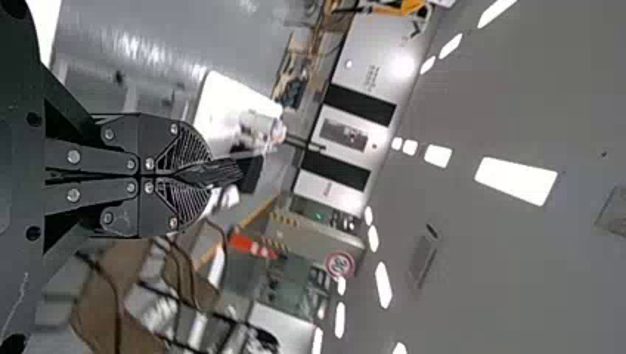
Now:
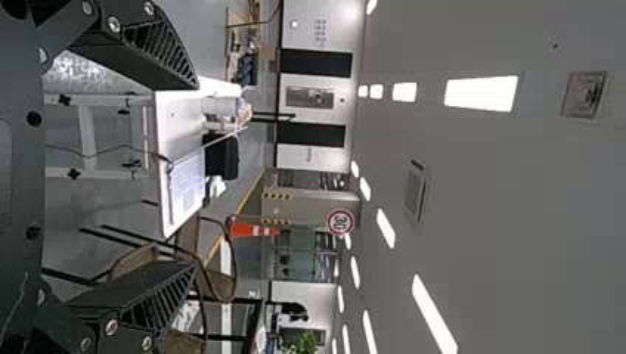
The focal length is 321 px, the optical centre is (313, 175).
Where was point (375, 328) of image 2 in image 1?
out of view
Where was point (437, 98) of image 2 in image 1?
[469, 171]
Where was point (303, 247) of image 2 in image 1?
[295, 277]
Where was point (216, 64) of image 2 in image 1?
[266, 80]
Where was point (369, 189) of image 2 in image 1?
[377, 240]
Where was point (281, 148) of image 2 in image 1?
[302, 175]
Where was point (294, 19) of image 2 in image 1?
[350, 60]
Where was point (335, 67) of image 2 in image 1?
[377, 113]
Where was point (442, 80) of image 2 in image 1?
[478, 155]
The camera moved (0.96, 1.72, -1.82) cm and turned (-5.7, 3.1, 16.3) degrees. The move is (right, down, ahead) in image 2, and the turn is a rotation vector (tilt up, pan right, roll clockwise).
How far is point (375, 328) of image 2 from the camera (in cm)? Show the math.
Match in image 1: out of view, so can't triangulate
Estimated depth ≈ 584.2 cm
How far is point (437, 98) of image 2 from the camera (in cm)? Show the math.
Match in image 1: (469, 171)
Lens distortion: small
Without the rotation = (469, 171) rotated by (5.7, -3.1, -16.3) degrees = (438, 99)
Shift in x = 438 - 437 = 1 px, too small to triangulate
Estimated depth ≈ 372.9 cm
